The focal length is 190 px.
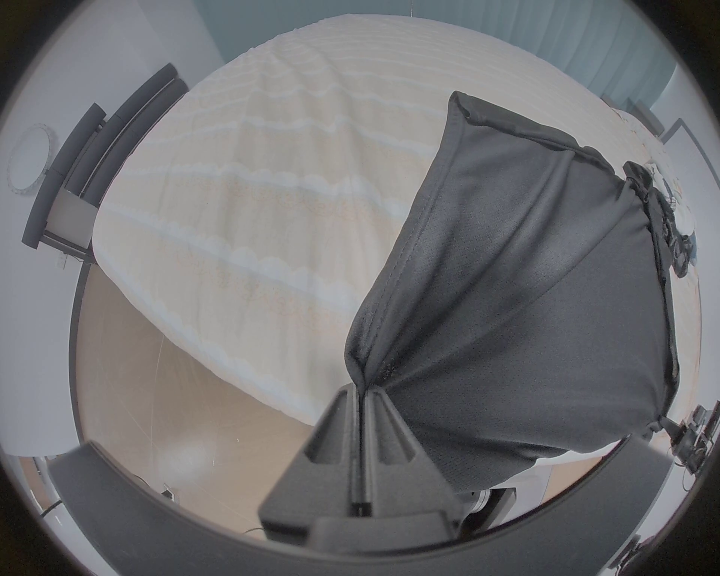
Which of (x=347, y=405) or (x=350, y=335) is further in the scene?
(x=350, y=335)

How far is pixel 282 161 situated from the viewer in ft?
0.481

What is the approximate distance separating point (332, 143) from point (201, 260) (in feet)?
0.488

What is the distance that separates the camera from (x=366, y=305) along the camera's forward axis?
109 millimetres

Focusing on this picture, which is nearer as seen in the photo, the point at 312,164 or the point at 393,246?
the point at 393,246

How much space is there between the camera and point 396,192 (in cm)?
13.2

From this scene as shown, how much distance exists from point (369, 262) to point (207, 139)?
0.878ft

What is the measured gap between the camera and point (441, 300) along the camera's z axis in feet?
0.360

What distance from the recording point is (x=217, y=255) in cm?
13.0

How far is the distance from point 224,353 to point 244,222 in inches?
3.90

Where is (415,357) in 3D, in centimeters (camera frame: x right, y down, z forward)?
(3.2, 4.0, 10.6)

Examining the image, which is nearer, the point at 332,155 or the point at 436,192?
the point at 436,192

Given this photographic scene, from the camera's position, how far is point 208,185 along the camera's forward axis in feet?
0.486

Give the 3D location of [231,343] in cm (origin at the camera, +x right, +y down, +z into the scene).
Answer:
(-8.8, 3.9, 11.7)

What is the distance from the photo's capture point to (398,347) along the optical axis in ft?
0.341

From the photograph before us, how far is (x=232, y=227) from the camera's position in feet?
0.441

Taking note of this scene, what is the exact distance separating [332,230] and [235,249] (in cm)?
7.6

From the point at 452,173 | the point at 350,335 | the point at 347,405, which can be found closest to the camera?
the point at 347,405

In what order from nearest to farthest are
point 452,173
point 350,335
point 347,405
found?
point 347,405 < point 350,335 < point 452,173

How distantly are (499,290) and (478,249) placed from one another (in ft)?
0.100

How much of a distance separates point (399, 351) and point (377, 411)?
0.137 feet

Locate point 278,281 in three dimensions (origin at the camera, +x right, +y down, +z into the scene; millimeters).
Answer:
(-53, -4, 122)

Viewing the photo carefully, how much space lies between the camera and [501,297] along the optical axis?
110mm
